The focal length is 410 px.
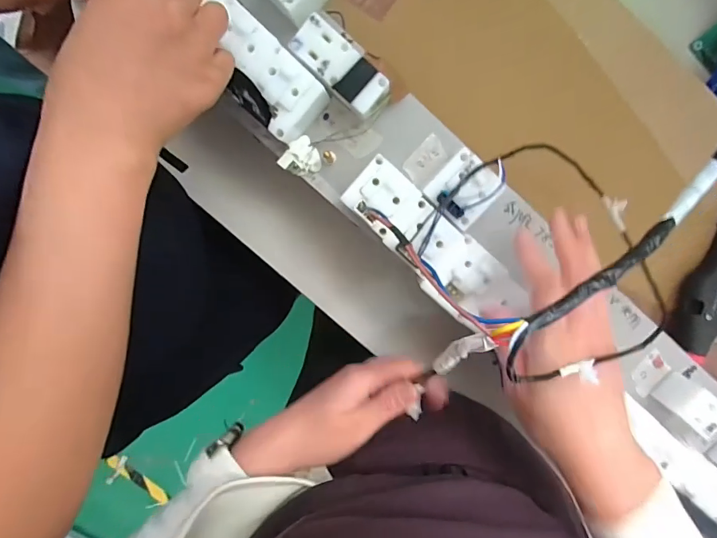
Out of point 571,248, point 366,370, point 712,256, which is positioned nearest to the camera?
point 571,248

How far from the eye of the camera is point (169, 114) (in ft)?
0.78

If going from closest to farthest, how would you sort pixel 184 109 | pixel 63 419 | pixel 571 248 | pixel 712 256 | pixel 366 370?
pixel 63 419 < pixel 184 109 < pixel 571 248 < pixel 366 370 < pixel 712 256

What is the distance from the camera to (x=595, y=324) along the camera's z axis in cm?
25.6

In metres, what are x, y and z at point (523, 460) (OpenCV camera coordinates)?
(0.139, 0.161, 0.335)

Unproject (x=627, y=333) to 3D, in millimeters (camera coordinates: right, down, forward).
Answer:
(238, 57, 346)

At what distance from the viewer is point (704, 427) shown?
316mm

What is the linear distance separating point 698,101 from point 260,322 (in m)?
0.62

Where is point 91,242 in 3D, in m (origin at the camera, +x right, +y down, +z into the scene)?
(-0.138, -0.014, 0.226)

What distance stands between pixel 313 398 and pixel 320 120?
226 millimetres

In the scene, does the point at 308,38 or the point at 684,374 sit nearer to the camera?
the point at 308,38

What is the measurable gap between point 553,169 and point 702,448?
0.978 feet

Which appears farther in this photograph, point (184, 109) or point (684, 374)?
point (684, 374)

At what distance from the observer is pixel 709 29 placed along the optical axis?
1.241ft

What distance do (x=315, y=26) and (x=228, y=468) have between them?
0.32 meters

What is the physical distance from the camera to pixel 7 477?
20.0 centimetres

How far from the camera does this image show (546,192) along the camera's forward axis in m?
0.40

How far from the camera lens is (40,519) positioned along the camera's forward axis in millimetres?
212

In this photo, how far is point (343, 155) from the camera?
34.0 cm

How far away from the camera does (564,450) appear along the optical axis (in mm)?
246

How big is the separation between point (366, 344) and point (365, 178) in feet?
0.67

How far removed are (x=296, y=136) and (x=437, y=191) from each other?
0.407 feet
